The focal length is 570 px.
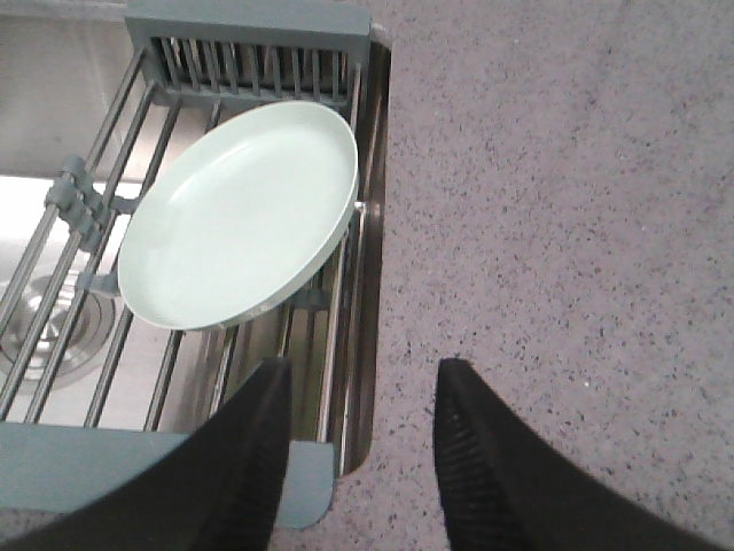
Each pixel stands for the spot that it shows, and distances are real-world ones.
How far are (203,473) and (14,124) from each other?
0.616 metres

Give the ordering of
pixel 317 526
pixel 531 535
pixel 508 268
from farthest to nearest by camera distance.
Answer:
pixel 508 268 → pixel 317 526 → pixel 531 535

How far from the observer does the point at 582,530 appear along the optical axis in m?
0.062

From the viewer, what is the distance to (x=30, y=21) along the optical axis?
47.2cm

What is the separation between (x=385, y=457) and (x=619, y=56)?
14.04 inches

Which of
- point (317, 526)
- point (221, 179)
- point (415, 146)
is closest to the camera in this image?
point (317, 526)

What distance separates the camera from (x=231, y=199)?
0.412 m

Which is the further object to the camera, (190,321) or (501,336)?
(190,321)

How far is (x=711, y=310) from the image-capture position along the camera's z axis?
0.310 meters

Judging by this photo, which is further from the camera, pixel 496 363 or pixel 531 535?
pixel 496 363

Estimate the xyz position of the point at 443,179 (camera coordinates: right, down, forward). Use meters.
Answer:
(0.048, -0.050, 0.365)

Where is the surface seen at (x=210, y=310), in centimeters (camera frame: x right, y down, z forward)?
(-9.9, 3.3, 35.7)

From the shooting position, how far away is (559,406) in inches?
10.91

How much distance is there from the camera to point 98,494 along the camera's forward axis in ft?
0.812

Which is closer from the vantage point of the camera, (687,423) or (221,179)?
(687,423)

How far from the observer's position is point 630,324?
0.305 m

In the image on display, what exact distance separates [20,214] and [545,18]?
1.774ft

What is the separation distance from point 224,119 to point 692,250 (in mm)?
383

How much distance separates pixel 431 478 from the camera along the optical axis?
0.840 feet

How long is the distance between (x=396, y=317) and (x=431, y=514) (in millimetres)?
99

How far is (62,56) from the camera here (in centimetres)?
50.1

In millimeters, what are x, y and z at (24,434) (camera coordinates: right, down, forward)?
(-159, 82, 264)

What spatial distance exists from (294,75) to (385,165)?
0.155 metres
